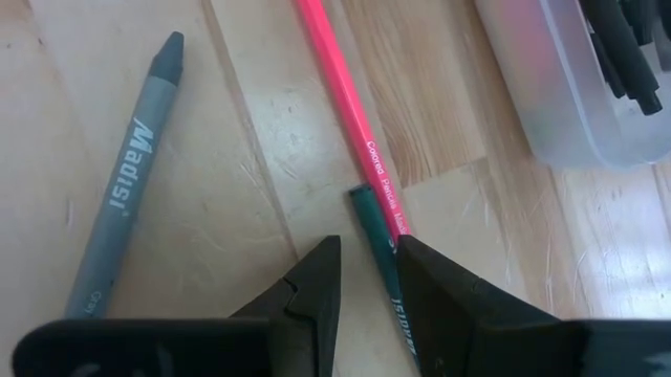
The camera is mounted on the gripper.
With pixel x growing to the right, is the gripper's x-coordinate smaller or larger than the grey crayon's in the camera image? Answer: Larger
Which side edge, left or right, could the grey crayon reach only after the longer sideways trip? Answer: Right
